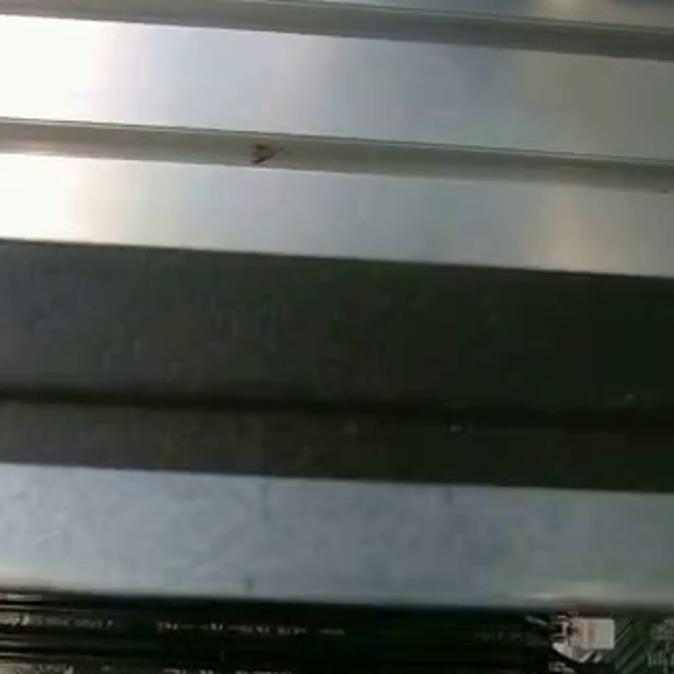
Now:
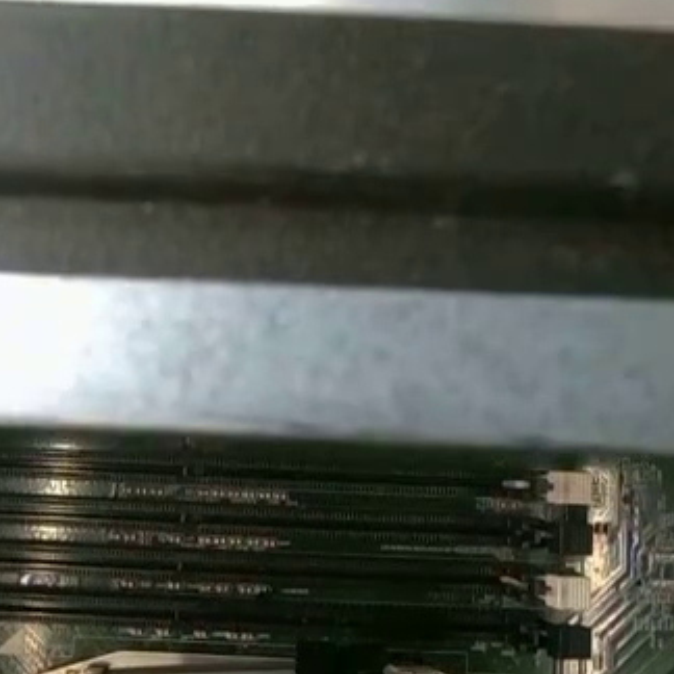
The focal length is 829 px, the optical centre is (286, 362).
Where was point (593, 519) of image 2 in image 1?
hidden
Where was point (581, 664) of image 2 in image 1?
out of view
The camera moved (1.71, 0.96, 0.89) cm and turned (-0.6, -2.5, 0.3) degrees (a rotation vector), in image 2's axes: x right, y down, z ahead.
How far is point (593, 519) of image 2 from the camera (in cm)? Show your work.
In image 1: hidden, so can't triangulate
Depth by eye ≈ 18.2 cm
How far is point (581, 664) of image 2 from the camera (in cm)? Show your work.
In image 1: out of view, so can't triangulate
Depth by eye ≈ 17.9 cm
